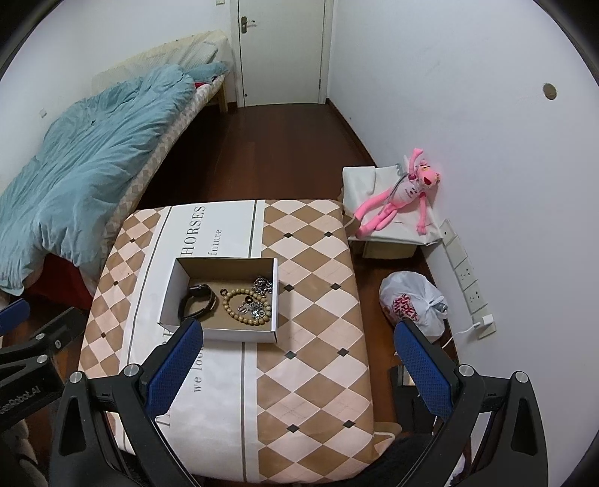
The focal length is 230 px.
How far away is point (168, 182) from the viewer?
4.185 ft

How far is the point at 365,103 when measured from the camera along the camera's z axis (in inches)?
48.82

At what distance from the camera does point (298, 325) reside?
1.212 feet

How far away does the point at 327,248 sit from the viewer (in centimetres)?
45.9

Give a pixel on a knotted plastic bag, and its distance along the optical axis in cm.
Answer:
(412,304), 65.4 cm

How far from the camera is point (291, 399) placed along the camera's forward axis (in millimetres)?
300

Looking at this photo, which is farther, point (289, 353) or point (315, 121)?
point (315, 121)

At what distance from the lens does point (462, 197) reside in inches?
24.23

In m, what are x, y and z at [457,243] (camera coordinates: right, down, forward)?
(0.560, -0.039, 0.669)

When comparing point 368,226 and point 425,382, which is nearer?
point 425,382

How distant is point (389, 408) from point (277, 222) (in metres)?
0.714

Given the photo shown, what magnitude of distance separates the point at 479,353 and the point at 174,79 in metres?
2.081

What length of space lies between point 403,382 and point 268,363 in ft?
1.940

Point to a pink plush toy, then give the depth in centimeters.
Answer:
(397, 195), 83.6 centimeters

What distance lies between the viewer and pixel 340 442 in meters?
0.257

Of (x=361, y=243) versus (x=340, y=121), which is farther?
(x=340, y=121)

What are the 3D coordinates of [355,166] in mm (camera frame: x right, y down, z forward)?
(380, -581, 1406)

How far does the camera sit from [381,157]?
1.192 m

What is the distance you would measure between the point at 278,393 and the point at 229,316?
153 millimetres
